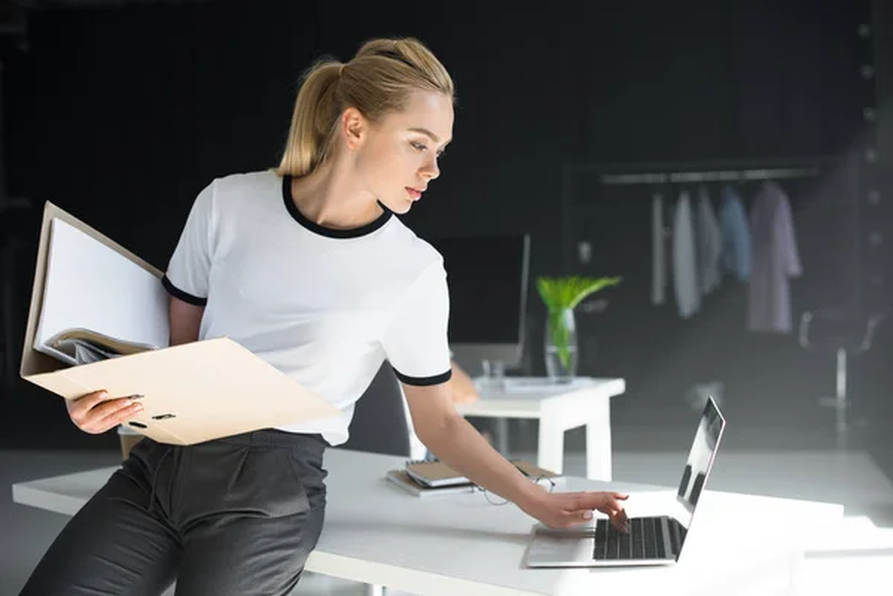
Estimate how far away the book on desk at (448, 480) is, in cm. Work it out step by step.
Edges: (386, 478), (560, 478)
Real size ≈ 30.0 cm
Apparent size = 560 - 386 = 174 px
Focal length ≈ 1100 px
Distance = focal length × real size / apparent size = 1100 × 30.0 / 174 = 189.7 cm
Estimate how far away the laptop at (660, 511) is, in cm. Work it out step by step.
Edges: (525, 567), (725, 421)
Real size ≈ 34.2 cm
Apparent size = √((725 - 525)² + (567 - 421)²) = 248 px
Distance = focal length × real size / apparent size = 1100 × 34.2 / 248 = 151.7 cm
